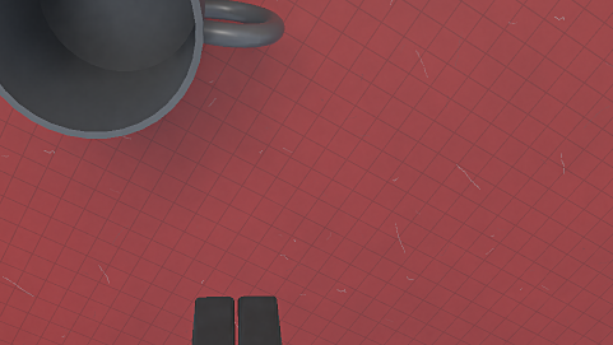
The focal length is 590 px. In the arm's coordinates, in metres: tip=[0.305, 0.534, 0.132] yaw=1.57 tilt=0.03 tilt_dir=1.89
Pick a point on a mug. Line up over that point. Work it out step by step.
Mug: at (98, 15)
Spot straight below the gripper: (222, 70)
Offset right in the picture ≈ -0.064 m
Offset up in the picture ≈ 0.032 m
Picture right, in the arm's axes = (cos(yaw), sin(yaw)) = (cos(1.57), sin(1.57)) = (0.001, 1.000)
Picture up, in the arm's axes = (-sin(yaw), cos(yaw)) = (-1.000, 0.001)
Move = offset right · picture right + offset up · picture up = -0.064 · (0.001, 1.000) + 0.032 · (-1.000, 0.001) = (-0.032, -0.064) m
Goal = tip + move = (0.305, 0.534) + (-0.032, -0.064) = (0.273, 0.470) m
Distance to move = √((-0.032)² + (-0.064)²) = 0.072 m
Lined up to begin with (within 0.02 m)? 0.072 ≥ 0.02, so no
